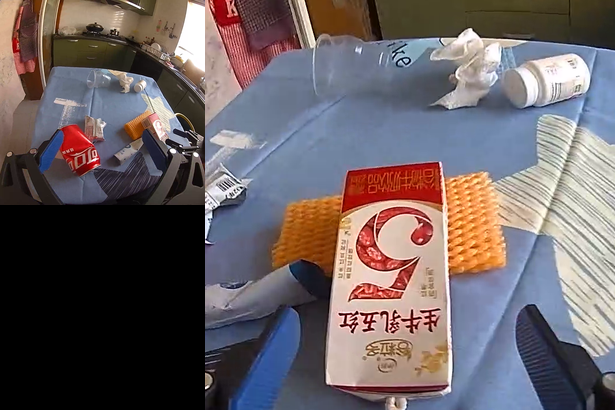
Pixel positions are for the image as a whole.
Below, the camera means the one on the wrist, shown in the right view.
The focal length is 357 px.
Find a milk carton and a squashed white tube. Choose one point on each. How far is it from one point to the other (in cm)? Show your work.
Milk carton: pixel (390, 287), depth ≈ 15.2 cm
Squashed white tube: pixel (226, 304), depth ≈ 18.5 cm
Difference in the image plane ≈ 10.0 cm
Depth difference = 18.5 − 15.2 = 3.3 cm
Distance = √(difference in the image plane² + depth difference²) = √(10.0² + 3.3²) = 10.5 cm
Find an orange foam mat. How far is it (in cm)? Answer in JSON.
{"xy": [468, 218], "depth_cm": 20.5}
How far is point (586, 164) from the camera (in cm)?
25.5
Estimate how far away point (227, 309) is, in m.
0.184
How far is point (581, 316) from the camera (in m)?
0.170
